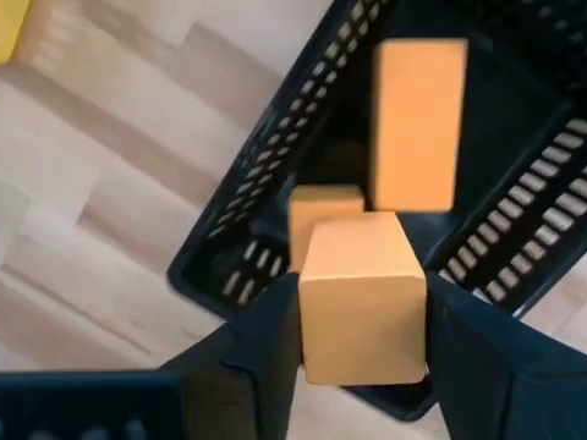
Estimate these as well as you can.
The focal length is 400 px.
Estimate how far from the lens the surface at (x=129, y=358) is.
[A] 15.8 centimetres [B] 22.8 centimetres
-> B
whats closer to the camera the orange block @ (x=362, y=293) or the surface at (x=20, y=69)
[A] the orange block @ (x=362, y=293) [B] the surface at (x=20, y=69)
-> A
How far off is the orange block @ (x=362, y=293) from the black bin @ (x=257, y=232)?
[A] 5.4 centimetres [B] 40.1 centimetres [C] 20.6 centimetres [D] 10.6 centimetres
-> D
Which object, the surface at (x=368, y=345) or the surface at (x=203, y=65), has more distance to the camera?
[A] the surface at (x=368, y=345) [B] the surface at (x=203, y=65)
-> B
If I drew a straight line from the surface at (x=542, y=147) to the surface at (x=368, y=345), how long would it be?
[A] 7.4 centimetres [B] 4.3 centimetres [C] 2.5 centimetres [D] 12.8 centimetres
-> D
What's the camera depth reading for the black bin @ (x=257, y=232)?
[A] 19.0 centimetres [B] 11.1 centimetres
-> A
